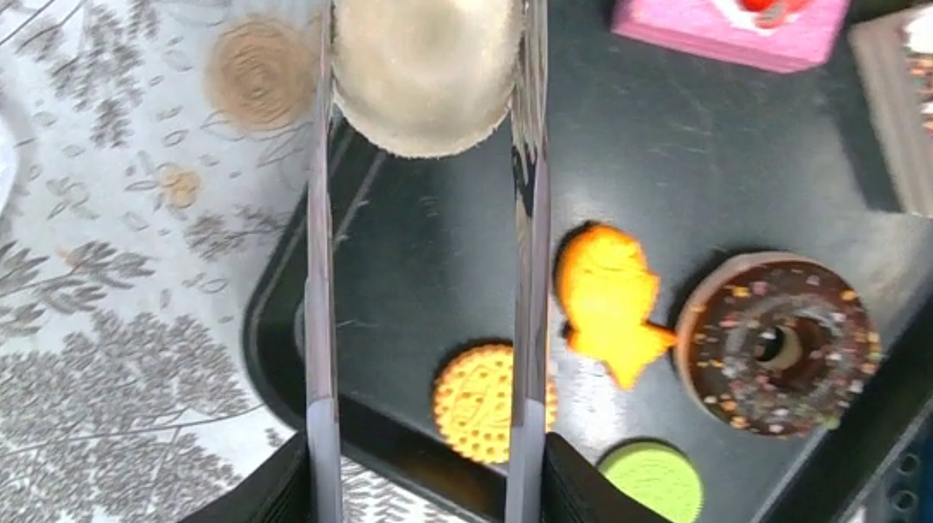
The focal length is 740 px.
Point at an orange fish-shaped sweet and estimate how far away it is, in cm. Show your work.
Pixel: (605, 279)
Edge pixels: (590, 226), (633, 383)
Apparent size = √((633 − 590)² + (383 − 226)²) = 163 px
Actual size ≈ 6.3 cm
Distance from the camera = focal length × actual size / apparent size = 740 × 6.3 / 163 = 28.6 cm
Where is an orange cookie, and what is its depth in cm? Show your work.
Pixel: (469, 398)
Edge pixels: (472, 350), (472, 460)
Apparent size = 460 − 350 = 110 px
Actual size ≈ 4.5 cm
Distance from the camera = focal length × actual size / apparent size = 740 × 4.5 / 110 = 30.3 cm
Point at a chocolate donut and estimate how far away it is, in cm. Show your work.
Pixel: (777, 351)
Edge pixels: (698, 287), (849, 400)
Apparent size = √((849 − 698)² + (400 − 287)²) = 189 px
Actual size ≈ 6.6 cm
Distance from the camera = focal length × actual size / apparent size = 740 × 6.6 / 189 = 25.8 cm
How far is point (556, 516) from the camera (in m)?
0.118
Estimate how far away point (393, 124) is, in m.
0.168
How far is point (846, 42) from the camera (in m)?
0.263
